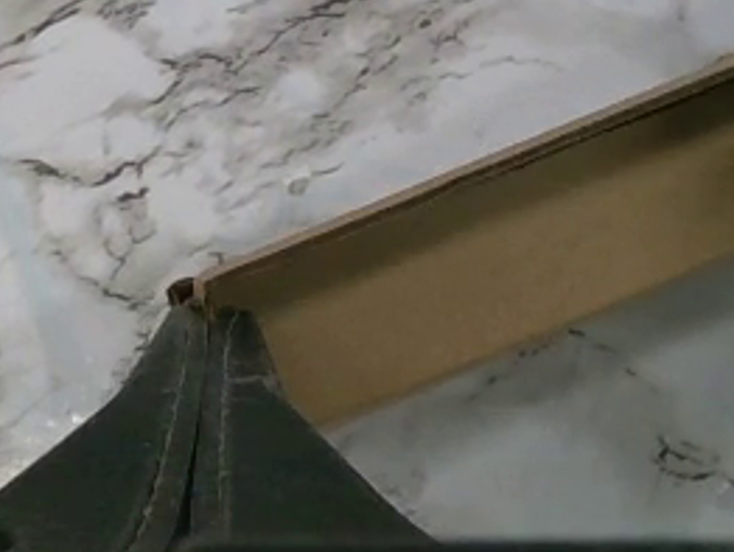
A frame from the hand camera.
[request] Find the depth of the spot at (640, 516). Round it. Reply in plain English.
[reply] The depth of the spot at (640, 516) is 9 inches.
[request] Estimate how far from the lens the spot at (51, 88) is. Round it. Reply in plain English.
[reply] The spot at (51, 88) lies at roughly 10 inches from the camera.
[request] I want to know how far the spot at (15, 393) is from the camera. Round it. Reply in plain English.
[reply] The distance between the camera and the spot at (15, 393) comes out to 9 inches.
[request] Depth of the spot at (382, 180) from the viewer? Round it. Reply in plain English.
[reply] From the lens, the spot at (382, 180) is about 10 inches away.
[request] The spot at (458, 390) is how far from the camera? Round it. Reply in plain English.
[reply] The range from the camera to the spot at (458, 390) is 9 inches.
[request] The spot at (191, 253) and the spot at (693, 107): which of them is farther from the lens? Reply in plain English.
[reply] Between the spot at (191, 253) and the spot at (693, 107), the greater distance from the camera belongs to the spot at (191, 253).
